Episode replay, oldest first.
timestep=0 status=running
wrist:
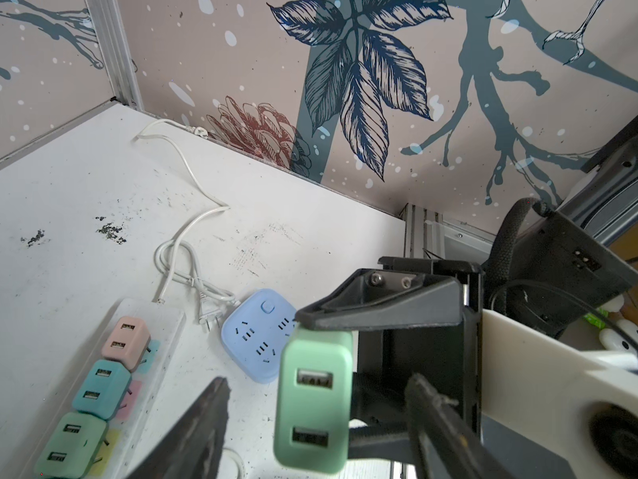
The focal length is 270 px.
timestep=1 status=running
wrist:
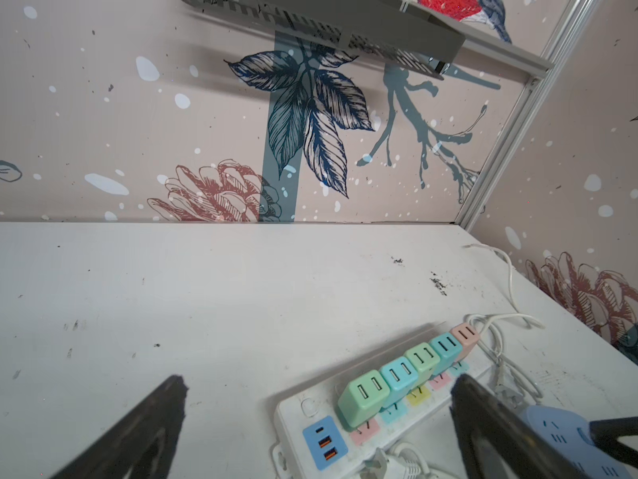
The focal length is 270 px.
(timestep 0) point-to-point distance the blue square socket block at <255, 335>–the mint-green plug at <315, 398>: 289 millimeters
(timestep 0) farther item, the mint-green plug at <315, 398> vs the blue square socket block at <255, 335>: the blue square socket block
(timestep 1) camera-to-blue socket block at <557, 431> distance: 323 millimeters
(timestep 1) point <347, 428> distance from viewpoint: 272 millimeters
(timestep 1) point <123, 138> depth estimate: 458 millimeters
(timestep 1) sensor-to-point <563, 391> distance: 413 millimeters
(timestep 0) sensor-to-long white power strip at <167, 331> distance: 335 millimeters
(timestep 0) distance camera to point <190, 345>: 360 millimeters
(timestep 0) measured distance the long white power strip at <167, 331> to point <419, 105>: 521 millimeters
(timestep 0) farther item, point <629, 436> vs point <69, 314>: point <69, 314>
